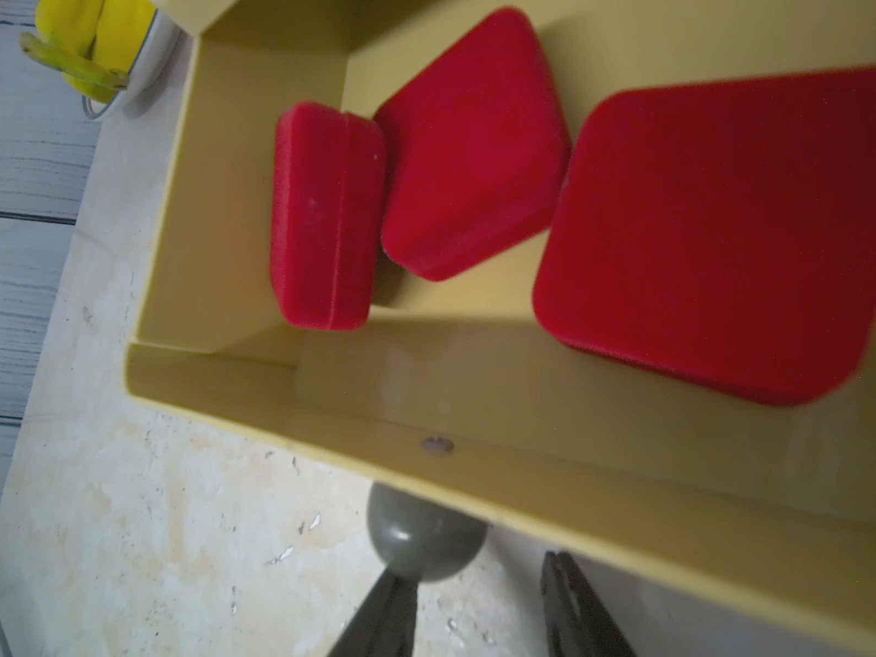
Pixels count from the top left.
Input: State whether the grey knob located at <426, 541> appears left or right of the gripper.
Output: Left.
